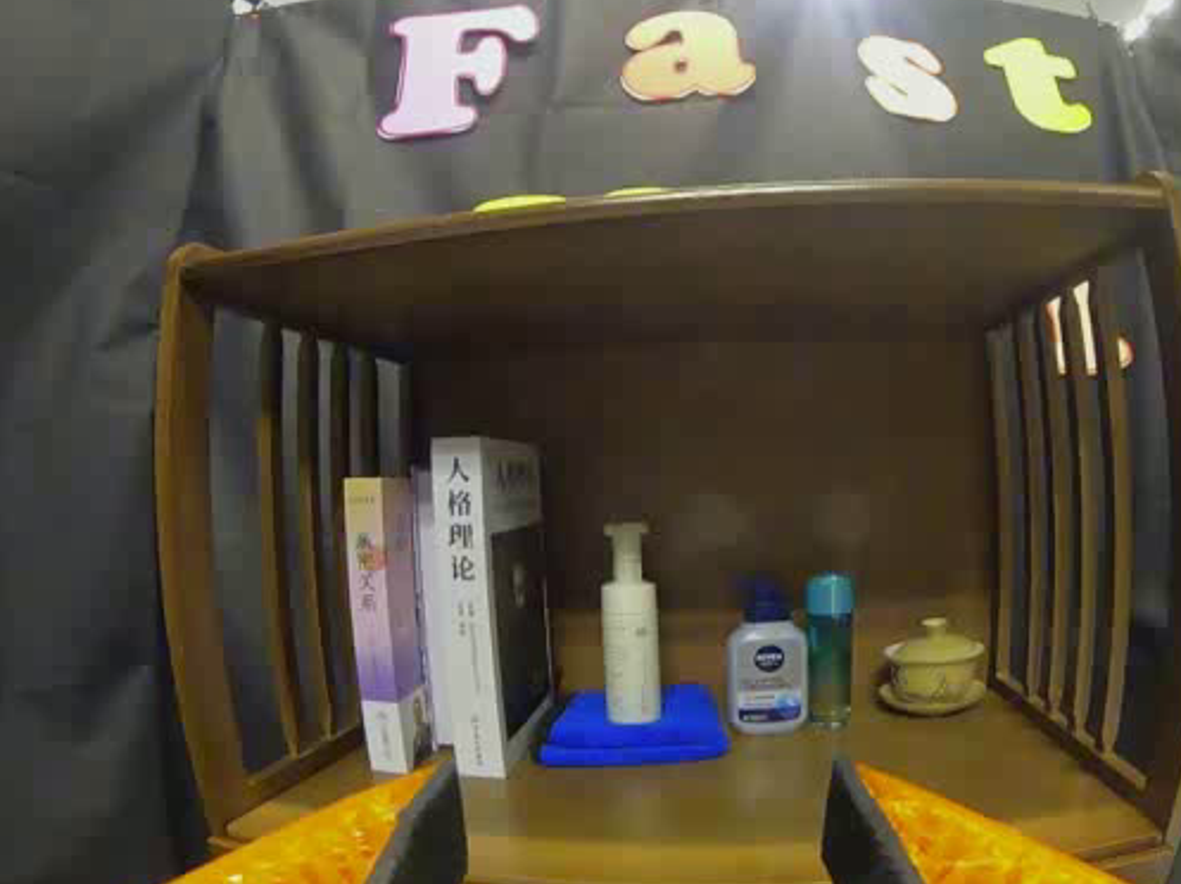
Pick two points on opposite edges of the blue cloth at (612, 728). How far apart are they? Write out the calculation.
Real size ≈ 12.3 cm
Edge pixels: (545, 734), (718, 719)
Size in the image = √((718 - 545)² + (734 - 719)²) = 174 px
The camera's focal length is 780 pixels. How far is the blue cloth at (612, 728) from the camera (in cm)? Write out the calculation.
Distance from the camera = focal length × real size / size in the image = 780 × 12.3 / 174 = 55.1 cm
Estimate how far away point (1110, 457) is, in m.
0.41
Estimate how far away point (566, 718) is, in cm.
53.6
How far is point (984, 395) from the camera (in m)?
0.65
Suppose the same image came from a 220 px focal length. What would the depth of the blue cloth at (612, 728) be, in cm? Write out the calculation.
Distance from the camera = focal length × real size / size in the image = 220 × 12.3 / 174 = 15.6 cm
